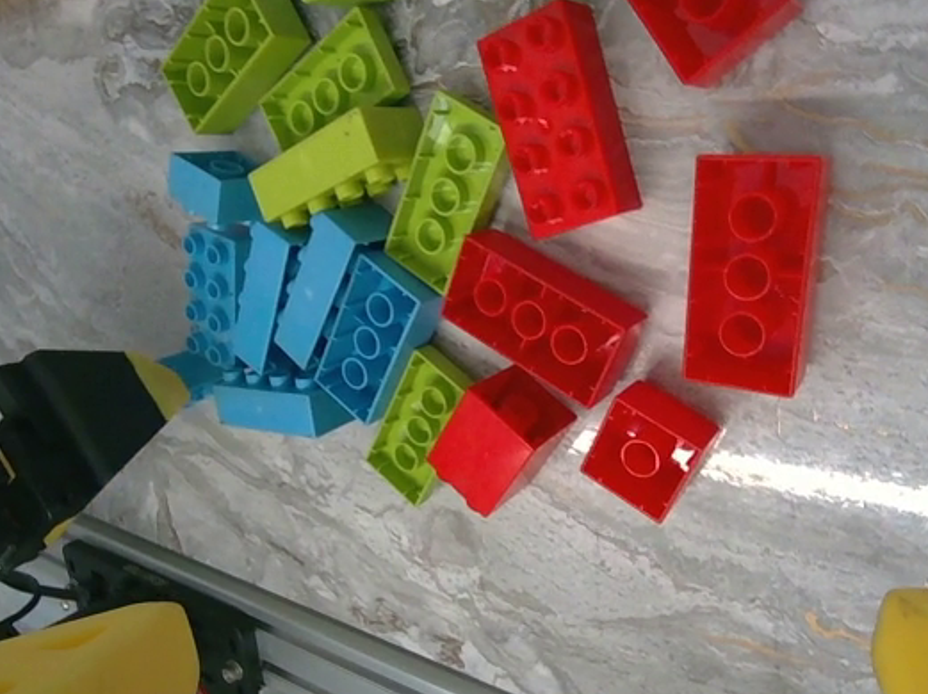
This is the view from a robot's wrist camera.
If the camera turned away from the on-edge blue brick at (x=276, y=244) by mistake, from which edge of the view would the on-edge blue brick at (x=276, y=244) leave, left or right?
Left.
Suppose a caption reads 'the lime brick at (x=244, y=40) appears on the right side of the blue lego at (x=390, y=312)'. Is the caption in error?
Yes.
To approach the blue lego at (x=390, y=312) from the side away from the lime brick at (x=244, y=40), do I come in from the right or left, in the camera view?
Right.
